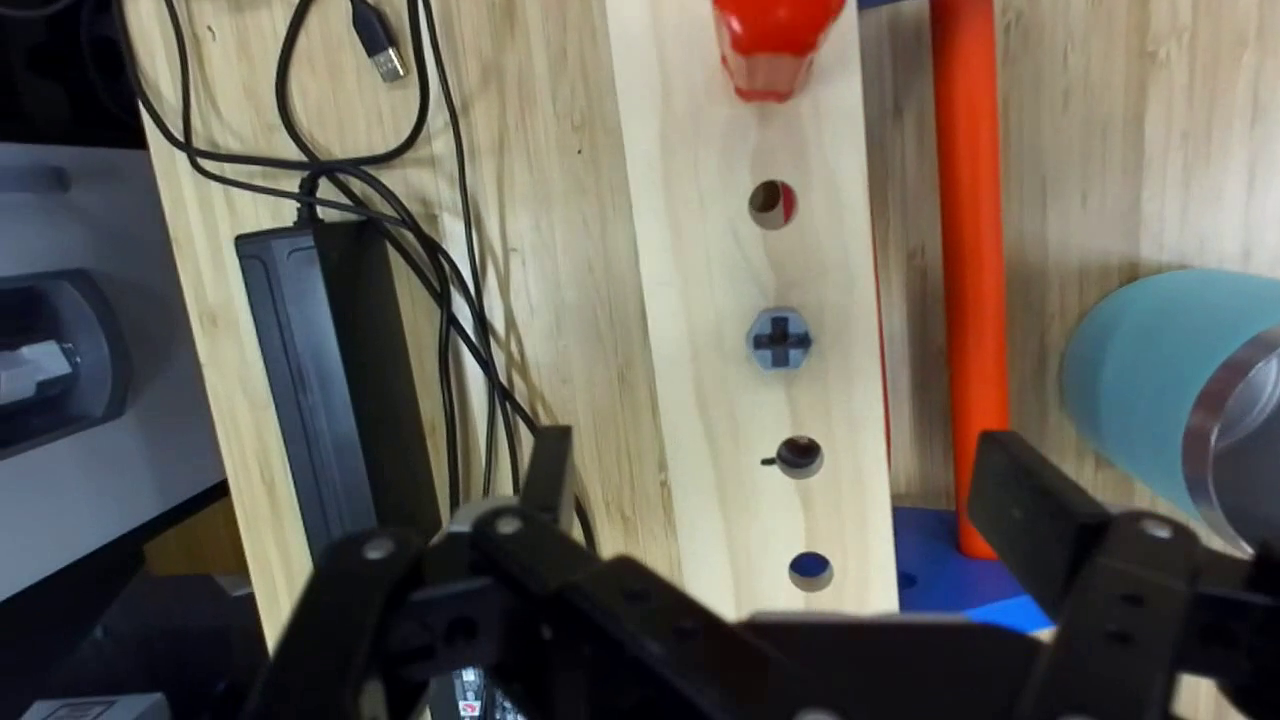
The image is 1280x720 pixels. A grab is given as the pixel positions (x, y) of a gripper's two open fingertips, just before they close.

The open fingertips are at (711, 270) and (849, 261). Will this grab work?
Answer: No

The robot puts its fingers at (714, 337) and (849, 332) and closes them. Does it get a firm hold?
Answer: Yes

